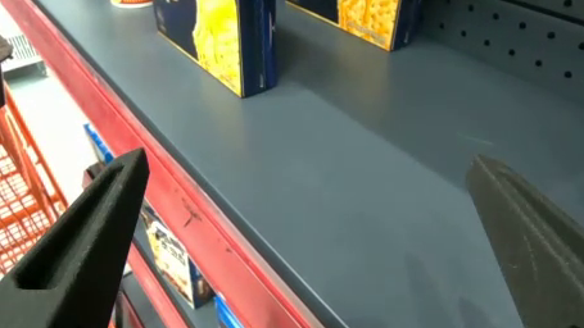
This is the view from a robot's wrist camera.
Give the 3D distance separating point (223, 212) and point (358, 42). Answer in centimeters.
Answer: approx 25.5 centimeters
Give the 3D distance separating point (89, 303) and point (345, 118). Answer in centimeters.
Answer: approx 28.2 centimeters
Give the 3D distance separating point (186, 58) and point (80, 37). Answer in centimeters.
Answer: approx 12.4 centimeters
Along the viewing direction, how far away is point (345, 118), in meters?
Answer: Around 0.345 meters.
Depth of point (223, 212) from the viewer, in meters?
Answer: It's roughly 0.277 meters from the lens.
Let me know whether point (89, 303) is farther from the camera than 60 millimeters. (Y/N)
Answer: Y
